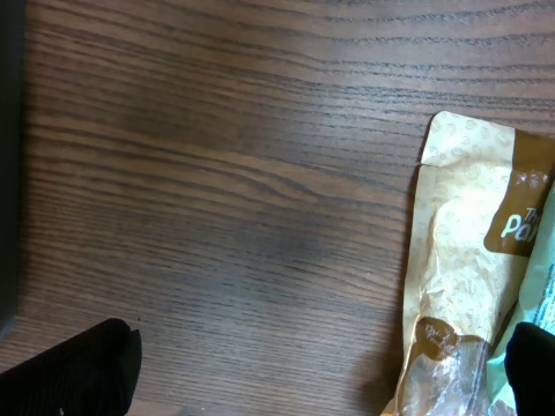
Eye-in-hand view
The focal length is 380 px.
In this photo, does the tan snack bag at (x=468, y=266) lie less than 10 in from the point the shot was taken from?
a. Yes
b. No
a
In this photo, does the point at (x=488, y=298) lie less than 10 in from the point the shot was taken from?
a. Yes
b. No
a
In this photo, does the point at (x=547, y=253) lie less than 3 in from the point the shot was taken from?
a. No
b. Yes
a
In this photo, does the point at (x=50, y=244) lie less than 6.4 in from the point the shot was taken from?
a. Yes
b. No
b
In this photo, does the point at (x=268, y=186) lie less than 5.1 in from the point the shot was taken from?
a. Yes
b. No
b
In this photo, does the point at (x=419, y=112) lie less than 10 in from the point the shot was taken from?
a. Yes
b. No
a
